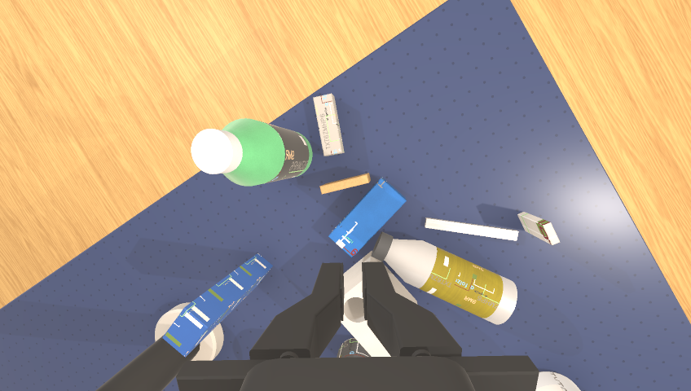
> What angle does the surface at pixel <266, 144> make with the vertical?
about 26°
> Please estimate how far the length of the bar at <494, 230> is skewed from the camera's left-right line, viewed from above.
about 7°
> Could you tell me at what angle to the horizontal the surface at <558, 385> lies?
about 90°
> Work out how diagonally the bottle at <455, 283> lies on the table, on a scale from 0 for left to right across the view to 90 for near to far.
about 23°
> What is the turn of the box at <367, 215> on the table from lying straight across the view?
about 49°
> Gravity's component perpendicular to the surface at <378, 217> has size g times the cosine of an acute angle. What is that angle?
about 0°
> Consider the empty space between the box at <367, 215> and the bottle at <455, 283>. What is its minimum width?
about 5 mm
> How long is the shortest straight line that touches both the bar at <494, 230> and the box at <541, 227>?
about 7 mm
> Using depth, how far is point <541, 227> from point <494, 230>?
about 52 mm
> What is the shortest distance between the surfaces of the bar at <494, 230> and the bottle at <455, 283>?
about 16 mm
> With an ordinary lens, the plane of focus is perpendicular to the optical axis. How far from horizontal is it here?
about 11°
